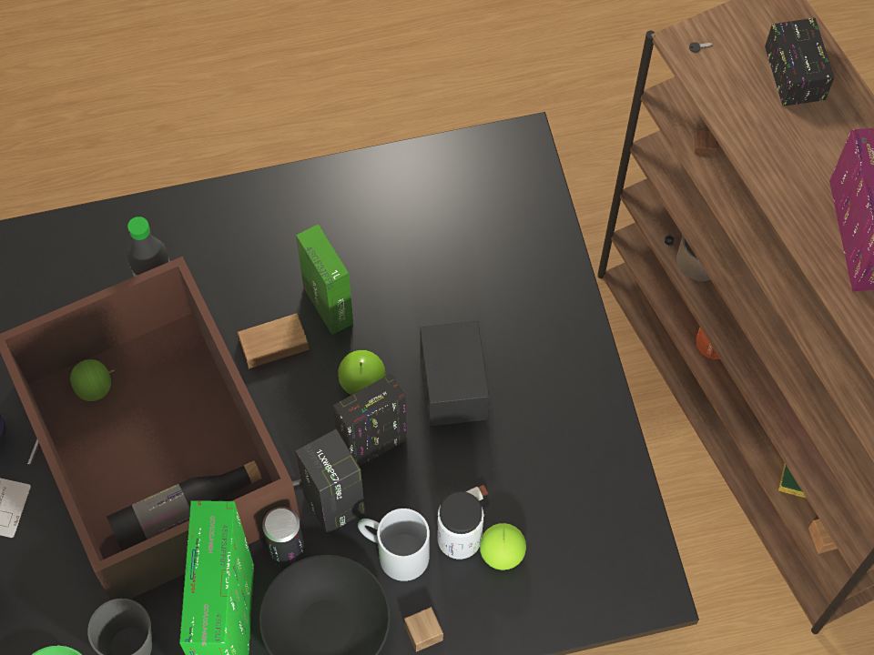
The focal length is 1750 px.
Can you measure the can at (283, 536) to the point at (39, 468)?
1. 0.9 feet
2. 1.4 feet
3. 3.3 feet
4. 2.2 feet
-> 2. 1.4 feet
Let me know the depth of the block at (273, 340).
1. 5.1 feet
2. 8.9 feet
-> 2. 8.9 feet
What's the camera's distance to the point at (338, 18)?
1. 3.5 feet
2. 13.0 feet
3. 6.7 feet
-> 2. 13.0 feet
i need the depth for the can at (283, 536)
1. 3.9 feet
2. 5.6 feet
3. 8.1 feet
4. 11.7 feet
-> 3. 8.1 feet
